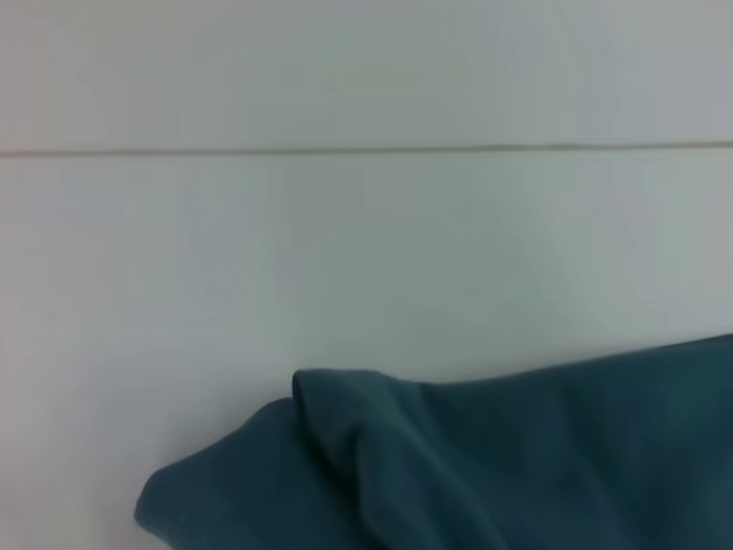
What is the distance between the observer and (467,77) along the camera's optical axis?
1.359ft

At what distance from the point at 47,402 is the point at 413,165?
0.537ft

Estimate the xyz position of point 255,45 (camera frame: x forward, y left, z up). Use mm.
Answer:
(383, 42, 87)

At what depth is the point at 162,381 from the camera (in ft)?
0.928

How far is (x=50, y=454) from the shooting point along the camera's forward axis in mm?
260

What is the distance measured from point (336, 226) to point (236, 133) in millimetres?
49

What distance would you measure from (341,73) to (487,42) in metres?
0.078

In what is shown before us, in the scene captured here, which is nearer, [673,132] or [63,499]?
[63,499]

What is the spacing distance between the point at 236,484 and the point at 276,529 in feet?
0.051

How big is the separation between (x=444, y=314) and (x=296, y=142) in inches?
3.26

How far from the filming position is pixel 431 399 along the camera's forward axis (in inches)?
12.13

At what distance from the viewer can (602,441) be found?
12.65 inches

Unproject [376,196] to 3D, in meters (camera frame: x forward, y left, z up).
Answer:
(0.355, -0.003, 0.027)

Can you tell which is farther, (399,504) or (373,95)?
(373,95)

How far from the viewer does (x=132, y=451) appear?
0.268 m

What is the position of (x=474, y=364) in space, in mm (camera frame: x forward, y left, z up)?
(324, -34, -29)

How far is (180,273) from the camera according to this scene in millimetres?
308

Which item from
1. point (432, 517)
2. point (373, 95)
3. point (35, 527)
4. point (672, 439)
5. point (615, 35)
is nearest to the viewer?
point (35, 527)

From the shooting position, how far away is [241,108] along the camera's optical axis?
1.181 ft

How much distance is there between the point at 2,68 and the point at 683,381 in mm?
251

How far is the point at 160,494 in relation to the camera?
0.836ft

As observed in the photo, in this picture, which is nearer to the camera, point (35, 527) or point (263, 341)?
point (35, 527)

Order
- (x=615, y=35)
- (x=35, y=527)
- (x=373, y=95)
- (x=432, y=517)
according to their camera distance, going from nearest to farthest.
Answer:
1. (x=35, y=527)
2. (x=432, y=517)
3. (x=373, y=95)
4. (x=615, y=35)
